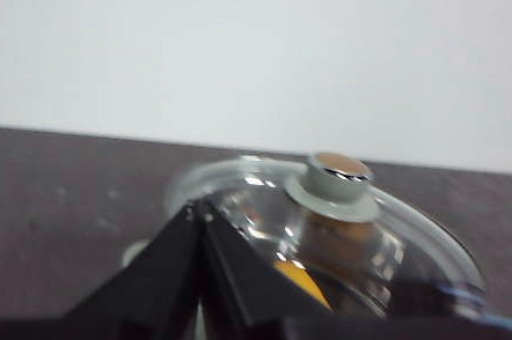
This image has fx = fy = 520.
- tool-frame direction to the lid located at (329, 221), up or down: down
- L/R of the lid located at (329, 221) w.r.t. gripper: right
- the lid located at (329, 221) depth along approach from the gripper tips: 196 mm
